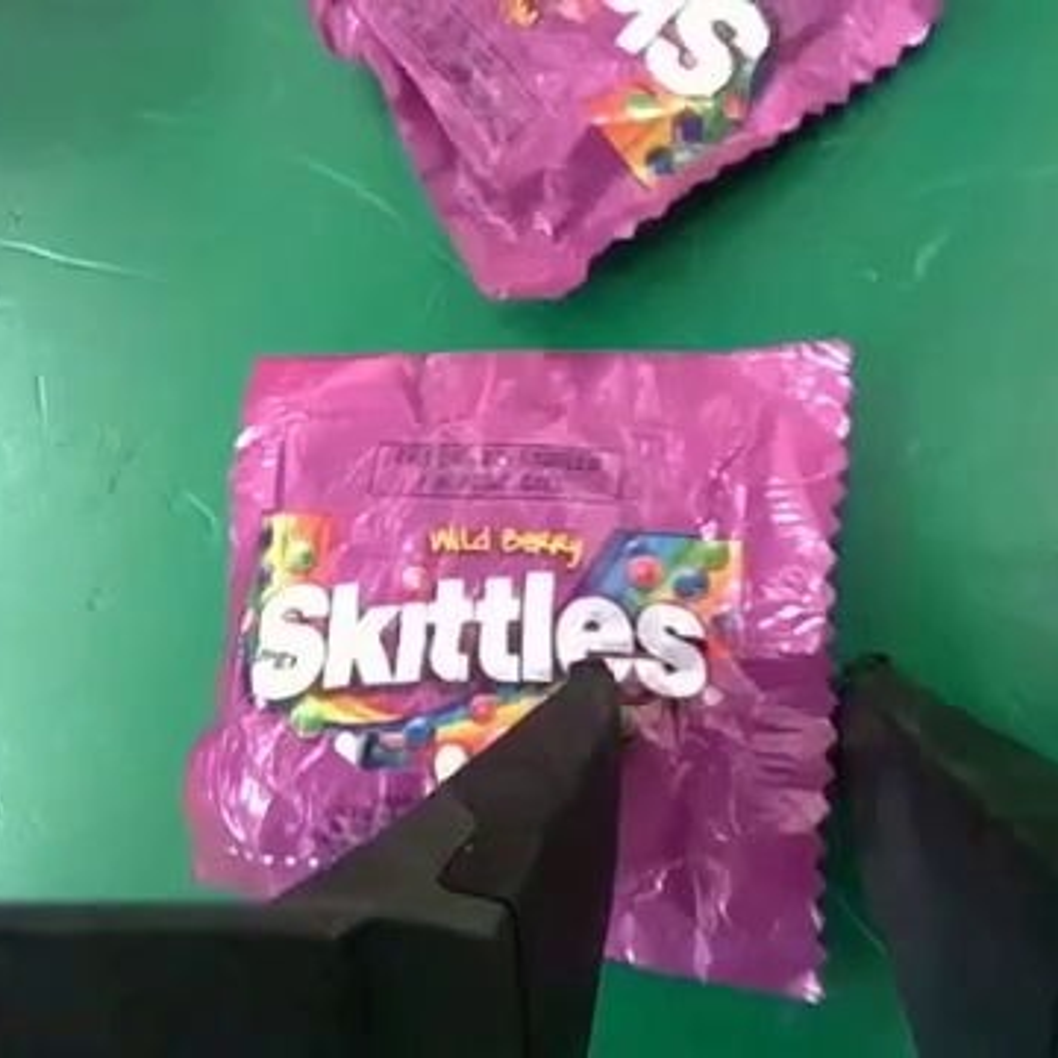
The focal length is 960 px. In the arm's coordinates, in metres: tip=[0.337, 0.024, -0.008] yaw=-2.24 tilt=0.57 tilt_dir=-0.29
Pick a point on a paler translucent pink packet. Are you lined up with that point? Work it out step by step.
Paler translucent pink packet: pixel (515, 512)
Spot straight below the gripper: (734, 703)
Gap right in the picture: about -0.026 m
Gap up in the picture: about 0.023 m
Picture right, in the arm's axes = (cos(yaw), sin(yaw)) = (cos(-2.24), sin(-2.24)) = (-0.620, -0.784)
Picture up, in the arm's axes = (-sin(yaw), cos(yaw)) = (0.784, -0.620)
Move = gap right * picture right + gap up * picture up = -0.026 * (-0.620, -0.784) + 0.023 * (0.784, -0.620) = (0.034, 0.006) m
Target = tip + move = (0.337, 0.024) + (0.034, 0.006) = (0.371, 0.030) m
Length of the move = sqrt(0.034^2 + 0.006^2) = 0.035 m
Lined up (within 0.02 m)? 0.035 >= 0.02, so no
